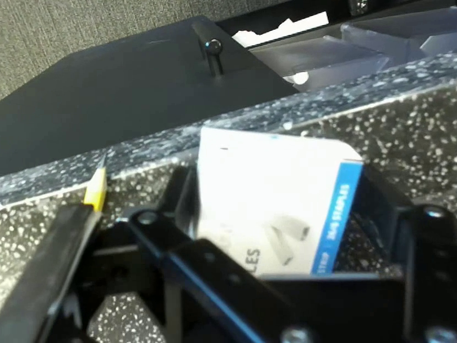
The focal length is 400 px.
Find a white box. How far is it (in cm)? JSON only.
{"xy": [266, 191], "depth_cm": 15.2}
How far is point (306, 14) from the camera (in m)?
0.847
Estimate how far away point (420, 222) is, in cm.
11.5
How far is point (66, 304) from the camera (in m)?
0.086
